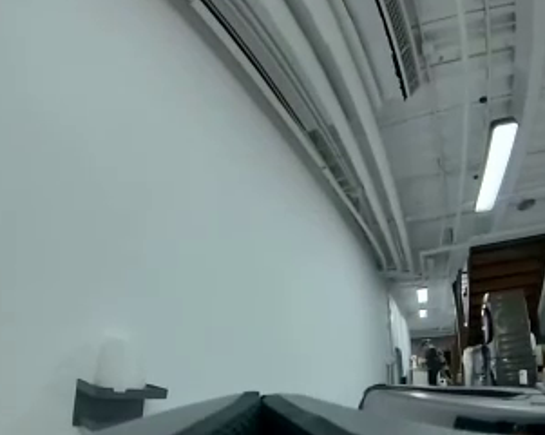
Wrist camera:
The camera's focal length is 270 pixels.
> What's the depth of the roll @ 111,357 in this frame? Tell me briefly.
The camera sees the roll @ 111,357 at a depth of 0.47 m.
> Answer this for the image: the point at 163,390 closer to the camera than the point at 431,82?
yes
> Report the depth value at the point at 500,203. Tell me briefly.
The range from the camera to the point at 500,203 is 2.66 m.
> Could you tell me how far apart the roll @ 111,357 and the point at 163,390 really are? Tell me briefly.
The 3D distance between the roll @ 111,357 and the point at 163,390 comes to 0.14 m.
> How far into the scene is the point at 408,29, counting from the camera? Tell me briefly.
The point at 408,29 has a depth from the camera of 1.29 m.
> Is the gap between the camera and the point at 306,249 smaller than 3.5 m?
yes
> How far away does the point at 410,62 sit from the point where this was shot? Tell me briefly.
The camera is separated from the point at 410,62 by 1.43 m.
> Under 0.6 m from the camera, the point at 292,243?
no
